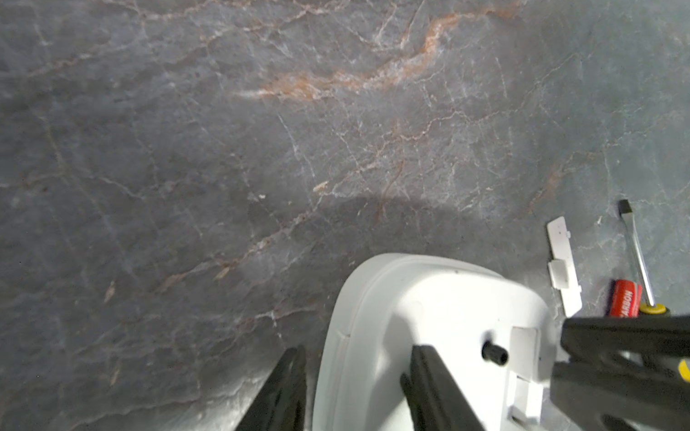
If I'm looking through this camera, how far away is the spot at (680, 251)? No need to be exact. Answer in a sentence. Relative to the camera, the spot at (680, 251) sits at a depth of 26 cm.
If I'm looking through this camera, how far away is the spot at (636, 231)? No need to be exact. Answer in a sentence. Relative to the camera, the spot at (636, 231) sits at a depth of 23 cm.
If I'm looking through this camera, how far away is the spot at (181, 208)? No need to be exact. Answer in a sentence. Relative to the camera, the spot at (181, 208) sits at a depth of 11 cm.
